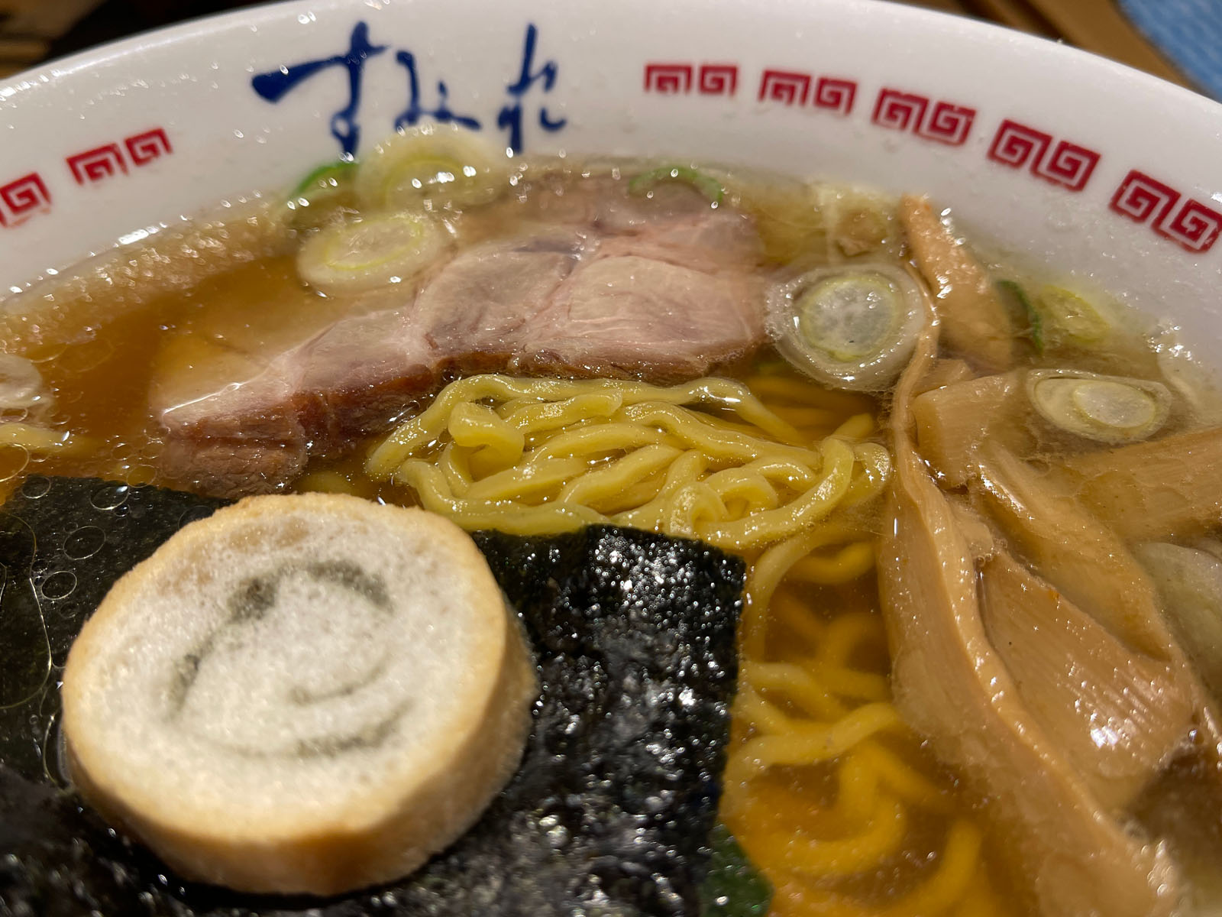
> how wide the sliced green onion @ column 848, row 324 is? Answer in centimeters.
2.0 cm.
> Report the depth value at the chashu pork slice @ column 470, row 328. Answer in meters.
0.139 m.
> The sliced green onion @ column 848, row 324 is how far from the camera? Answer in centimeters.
14.2 cm.
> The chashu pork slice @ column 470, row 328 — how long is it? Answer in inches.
3.0 in.
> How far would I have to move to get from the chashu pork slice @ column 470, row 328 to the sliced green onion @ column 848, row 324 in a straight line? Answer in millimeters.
48 mm.
